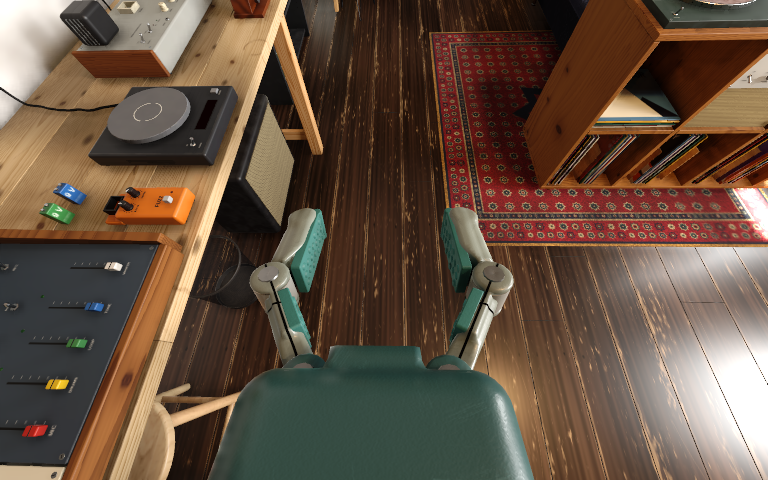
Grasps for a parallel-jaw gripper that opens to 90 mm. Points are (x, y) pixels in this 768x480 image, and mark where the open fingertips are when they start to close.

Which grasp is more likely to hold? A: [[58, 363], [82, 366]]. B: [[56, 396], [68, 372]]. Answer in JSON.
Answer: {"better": "B", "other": "misses"}

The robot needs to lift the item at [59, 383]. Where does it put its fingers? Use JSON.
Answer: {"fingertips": [[54, 397], [67, 371]]}

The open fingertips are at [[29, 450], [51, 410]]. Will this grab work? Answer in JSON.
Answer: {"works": true}

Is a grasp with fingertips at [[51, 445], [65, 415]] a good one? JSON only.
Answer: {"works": false, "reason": "misses"}

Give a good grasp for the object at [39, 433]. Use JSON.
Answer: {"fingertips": [[32, 445], [46, 414]]}

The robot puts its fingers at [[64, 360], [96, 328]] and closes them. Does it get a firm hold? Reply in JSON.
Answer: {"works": true}

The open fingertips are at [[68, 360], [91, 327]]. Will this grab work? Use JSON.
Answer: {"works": true}

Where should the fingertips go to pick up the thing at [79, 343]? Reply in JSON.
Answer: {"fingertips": [[75, 355], [85, 332]]}

